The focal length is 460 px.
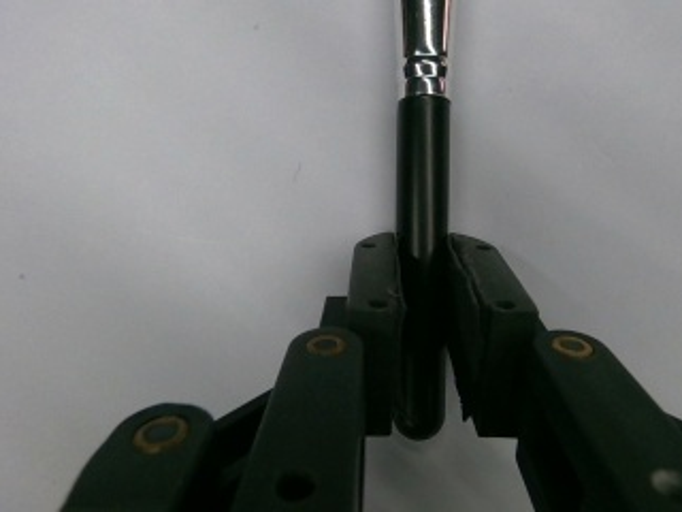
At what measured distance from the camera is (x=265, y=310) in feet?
0.367

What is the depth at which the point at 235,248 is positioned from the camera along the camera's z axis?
0.113 metres

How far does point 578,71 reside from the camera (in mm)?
105

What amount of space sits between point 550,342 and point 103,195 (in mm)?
105

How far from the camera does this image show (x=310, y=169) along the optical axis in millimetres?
111

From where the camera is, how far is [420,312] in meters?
0.088

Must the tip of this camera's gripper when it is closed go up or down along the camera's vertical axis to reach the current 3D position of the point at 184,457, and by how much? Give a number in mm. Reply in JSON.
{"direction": "down", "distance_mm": 16}

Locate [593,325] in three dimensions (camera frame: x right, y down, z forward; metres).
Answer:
(0.059, 0.016, 0.103)

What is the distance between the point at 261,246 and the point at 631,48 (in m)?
0.100

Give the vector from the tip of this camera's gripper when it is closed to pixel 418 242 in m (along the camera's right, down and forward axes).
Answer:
(-0.004, -0.009, -0.025)

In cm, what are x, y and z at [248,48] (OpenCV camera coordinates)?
(-2.2, -5.0, 11.3)

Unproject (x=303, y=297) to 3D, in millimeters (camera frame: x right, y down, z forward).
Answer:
(-9, 10, 111)

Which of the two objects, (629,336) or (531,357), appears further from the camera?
(629,336)

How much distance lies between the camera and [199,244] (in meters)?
0.114

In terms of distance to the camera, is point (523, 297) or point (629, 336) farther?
point (629, 336)

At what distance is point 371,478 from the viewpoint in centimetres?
10.9

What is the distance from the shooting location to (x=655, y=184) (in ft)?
0.337

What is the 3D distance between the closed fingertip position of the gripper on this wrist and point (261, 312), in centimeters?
3.8

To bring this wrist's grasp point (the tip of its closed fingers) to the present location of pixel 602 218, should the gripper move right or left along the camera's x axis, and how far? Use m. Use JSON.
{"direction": "right", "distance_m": 0.043}

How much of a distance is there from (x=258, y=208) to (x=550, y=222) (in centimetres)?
6.9

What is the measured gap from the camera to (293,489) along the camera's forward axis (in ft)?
0.158

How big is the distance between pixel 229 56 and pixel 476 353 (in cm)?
9.0
